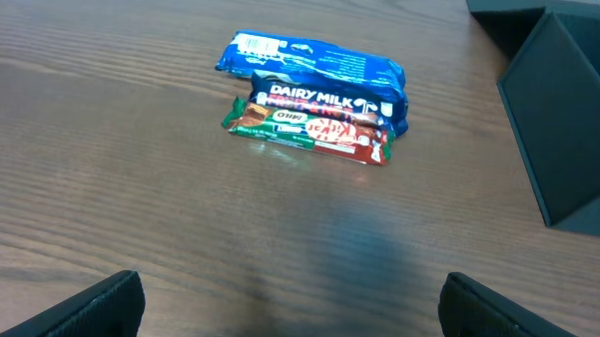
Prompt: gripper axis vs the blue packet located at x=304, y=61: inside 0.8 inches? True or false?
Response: false

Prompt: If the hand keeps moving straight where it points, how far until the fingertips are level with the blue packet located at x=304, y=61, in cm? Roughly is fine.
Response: Something like 23 centimeters.

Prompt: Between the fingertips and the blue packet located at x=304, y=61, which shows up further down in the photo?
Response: The fingertips are further down in the photo.

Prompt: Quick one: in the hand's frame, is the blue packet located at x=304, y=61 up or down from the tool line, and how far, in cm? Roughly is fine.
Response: Shift 4 centimeters up.

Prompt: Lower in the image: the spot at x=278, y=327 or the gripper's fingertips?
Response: In the image, the spot at x=278, y=327 appears lower than the gripper's fingertips.

